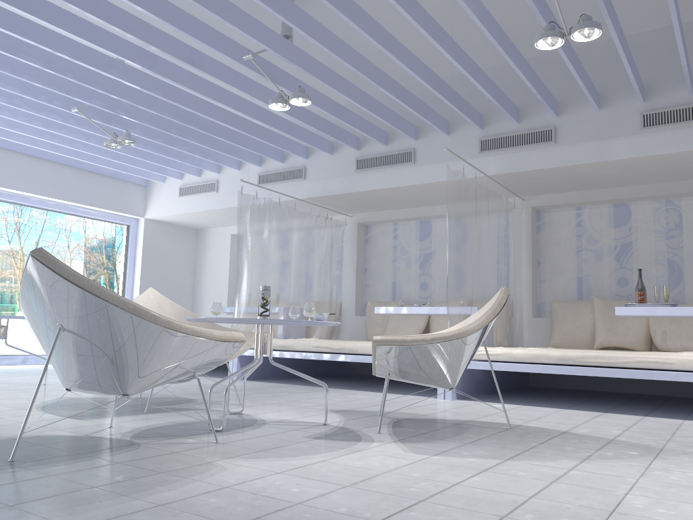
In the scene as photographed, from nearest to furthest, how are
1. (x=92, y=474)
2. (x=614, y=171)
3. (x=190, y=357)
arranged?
(x=92, y=474) < (x=190, y=357) < (x=614, y=171)

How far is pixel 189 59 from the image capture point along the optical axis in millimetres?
4524

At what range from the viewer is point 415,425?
3.21 metres

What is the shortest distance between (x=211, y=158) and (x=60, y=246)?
12.0ft

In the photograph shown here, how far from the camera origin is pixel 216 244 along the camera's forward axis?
8.97 meters

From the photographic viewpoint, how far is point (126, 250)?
8341 millimetres

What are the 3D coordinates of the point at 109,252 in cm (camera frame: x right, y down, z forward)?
(-392, -12, 994)

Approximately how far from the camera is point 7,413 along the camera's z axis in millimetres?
3211

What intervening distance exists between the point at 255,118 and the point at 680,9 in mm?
3658

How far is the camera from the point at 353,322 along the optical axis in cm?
748

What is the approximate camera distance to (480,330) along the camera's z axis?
9.68ft

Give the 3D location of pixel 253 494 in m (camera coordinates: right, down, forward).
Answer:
(-0.27, 0.69, 1.76)

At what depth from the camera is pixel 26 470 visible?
1.97m

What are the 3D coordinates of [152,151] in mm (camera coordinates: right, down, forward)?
(-2196, -1230, 6799)

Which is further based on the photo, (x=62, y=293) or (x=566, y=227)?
(x=566, y=227)

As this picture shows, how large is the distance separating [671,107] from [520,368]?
98.8 inches

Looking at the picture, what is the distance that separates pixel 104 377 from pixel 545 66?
15.6ft

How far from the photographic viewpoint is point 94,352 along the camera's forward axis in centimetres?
227

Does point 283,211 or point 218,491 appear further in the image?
point 283,211

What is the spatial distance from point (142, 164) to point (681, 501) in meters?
7.00

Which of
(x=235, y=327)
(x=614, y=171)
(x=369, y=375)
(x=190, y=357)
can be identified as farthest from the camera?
(x=369, y=375)

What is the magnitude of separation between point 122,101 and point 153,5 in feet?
6.71
